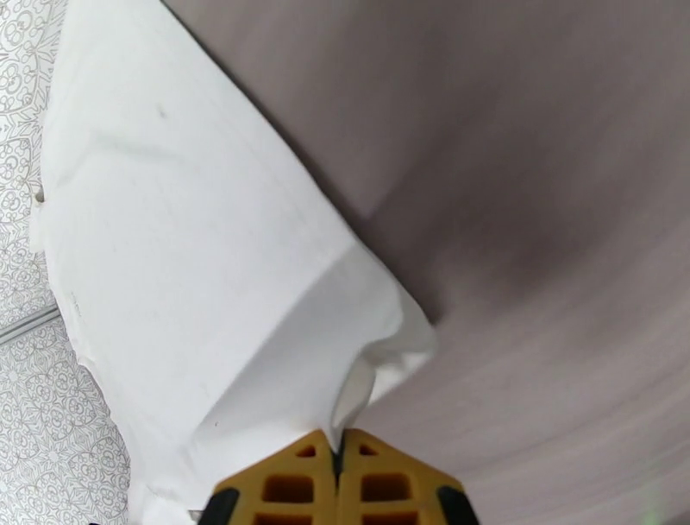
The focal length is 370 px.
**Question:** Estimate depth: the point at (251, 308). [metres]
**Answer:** about 0.18 m

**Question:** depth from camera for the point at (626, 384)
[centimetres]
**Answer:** about 9 cm

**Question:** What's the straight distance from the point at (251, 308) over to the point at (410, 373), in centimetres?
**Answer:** about 9 cm

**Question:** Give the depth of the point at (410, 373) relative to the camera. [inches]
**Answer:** about 5 in

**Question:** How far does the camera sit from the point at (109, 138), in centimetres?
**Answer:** about 22 cm

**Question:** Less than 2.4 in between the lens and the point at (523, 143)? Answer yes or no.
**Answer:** no

